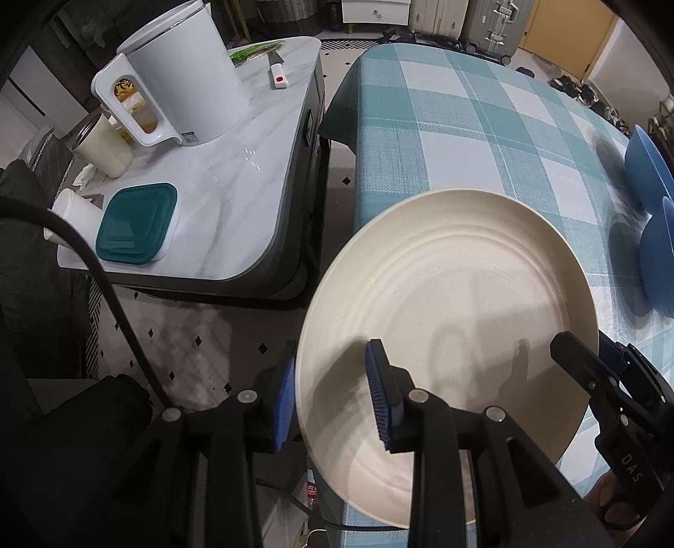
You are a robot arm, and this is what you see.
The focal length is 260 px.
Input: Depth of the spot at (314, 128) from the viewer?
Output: 17.4 inches, roughly.
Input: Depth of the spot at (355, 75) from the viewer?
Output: 9.8 inches, roughly.
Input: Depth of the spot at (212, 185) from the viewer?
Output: 12.0 inches, roughly.
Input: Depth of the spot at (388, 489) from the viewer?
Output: 4.1 inches, roughly.
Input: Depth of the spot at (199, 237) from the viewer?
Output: 11.3 inches, roughly.
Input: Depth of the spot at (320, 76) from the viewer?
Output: 17.3 inches, roughly.
